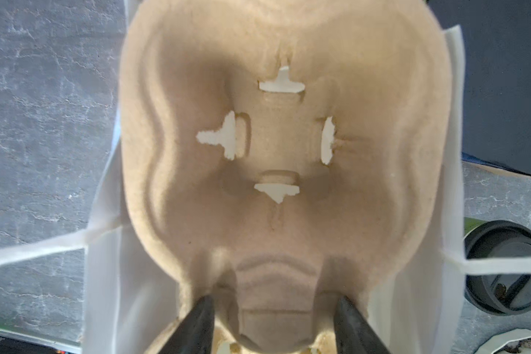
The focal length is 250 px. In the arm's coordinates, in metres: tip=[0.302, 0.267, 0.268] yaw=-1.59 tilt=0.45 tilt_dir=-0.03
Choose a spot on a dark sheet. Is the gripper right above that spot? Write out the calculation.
Dark sheet: pixel (516, 71)
Going straight down, the gripper lands at: (270, 203)
Offset right in the image ≈ 0.297 m
Offset up in the image ≈ 0.156 m
Image right, in the arm's axes = (cos(yaw), sin(yaw)) = (cos(-1.59), sin(-1.59)) = (-0.019, -1.000)
Image up, in the arm's axes = (-sin(yaw), cos(yaw)) = (1.000, -0.019)
Move = offset right × image right + offset up × image up = 0.297 × (-0.019, -1.000) + 0.156 × (1.000, -0.019) = (0.150, -0.300) m
Goal = tip + move = (0.302, 0.267) + (0.150, -0.300) = (0.452, -0.033) m
Distance to move = √(0.150² + (-0.300)²) = 0.335 m
Lined up (within 0.02 m)? 0.335 ≥ 0.02, so no
